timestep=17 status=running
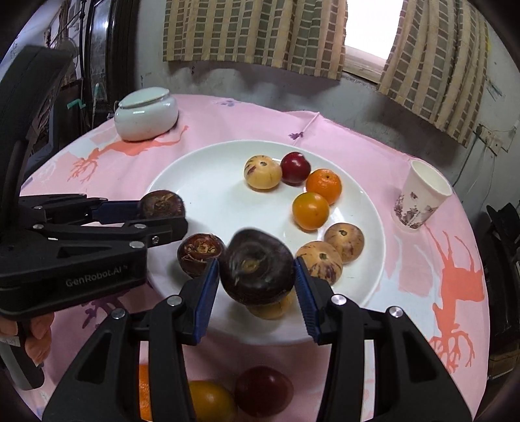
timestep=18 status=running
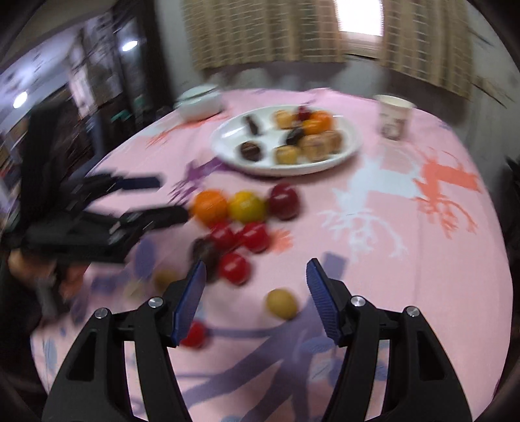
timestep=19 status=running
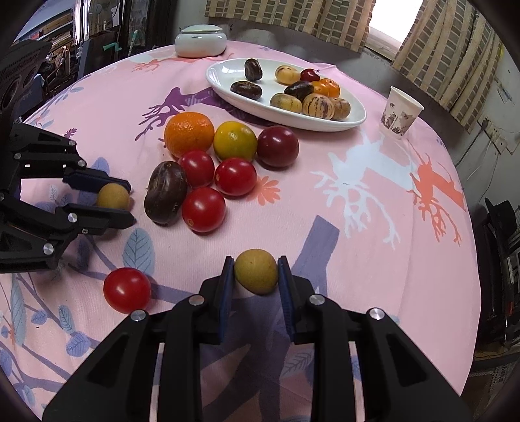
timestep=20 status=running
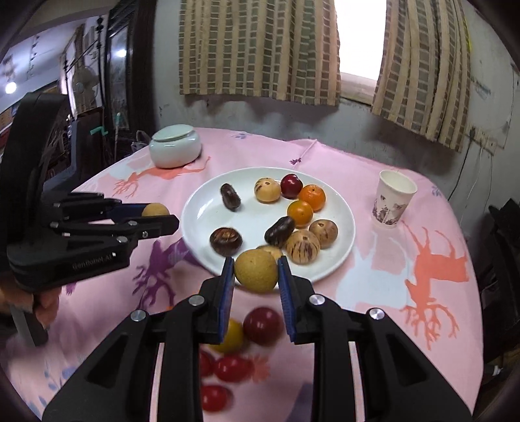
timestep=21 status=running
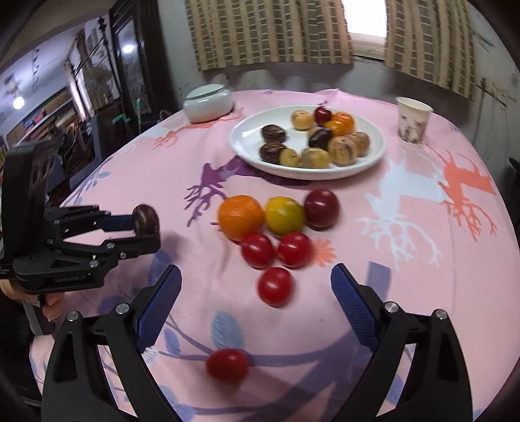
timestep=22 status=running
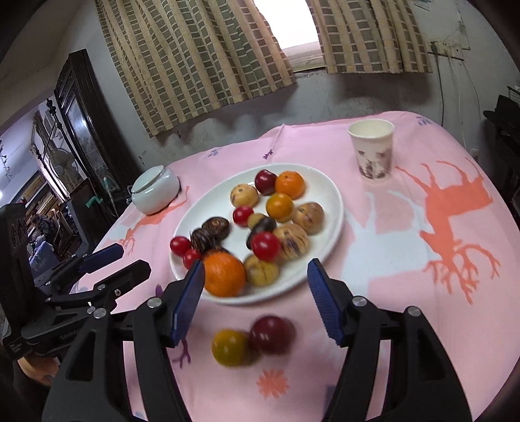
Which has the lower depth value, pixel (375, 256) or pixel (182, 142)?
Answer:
Pixel (375, 256)
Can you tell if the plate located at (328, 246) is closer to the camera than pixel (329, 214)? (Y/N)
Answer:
Y
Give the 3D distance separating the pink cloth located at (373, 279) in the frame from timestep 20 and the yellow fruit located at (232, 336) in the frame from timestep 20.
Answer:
191 mm
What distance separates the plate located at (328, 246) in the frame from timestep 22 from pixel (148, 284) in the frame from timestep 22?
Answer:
283 mm
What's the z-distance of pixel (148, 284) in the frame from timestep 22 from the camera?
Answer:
283 mm
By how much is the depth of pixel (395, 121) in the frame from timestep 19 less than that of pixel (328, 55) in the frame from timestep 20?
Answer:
354 mm
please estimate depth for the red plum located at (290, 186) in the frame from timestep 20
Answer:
338 mm
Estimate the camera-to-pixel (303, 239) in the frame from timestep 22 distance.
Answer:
210 mm
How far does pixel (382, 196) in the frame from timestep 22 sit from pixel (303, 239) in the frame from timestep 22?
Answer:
138 mm
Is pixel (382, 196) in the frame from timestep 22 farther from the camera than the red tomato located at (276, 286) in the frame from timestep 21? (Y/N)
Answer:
Y
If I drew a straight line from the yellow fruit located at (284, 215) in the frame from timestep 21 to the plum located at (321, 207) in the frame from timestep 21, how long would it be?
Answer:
37 mm
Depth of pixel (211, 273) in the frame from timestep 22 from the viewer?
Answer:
181 mm
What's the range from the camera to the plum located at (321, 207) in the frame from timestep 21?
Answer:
183 mm
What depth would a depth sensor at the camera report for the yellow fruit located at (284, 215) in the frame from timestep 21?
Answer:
179 mm
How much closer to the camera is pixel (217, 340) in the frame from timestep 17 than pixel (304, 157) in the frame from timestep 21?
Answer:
108 mm
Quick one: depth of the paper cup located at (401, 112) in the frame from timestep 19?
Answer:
242 mm
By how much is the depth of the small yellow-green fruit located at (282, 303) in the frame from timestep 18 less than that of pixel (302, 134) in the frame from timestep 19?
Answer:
84 mm
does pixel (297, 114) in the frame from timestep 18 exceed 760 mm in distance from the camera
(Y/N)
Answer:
N
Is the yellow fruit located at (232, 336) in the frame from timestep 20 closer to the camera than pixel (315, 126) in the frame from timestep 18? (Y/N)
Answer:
Y
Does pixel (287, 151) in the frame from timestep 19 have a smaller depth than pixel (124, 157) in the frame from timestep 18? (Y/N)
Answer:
Y
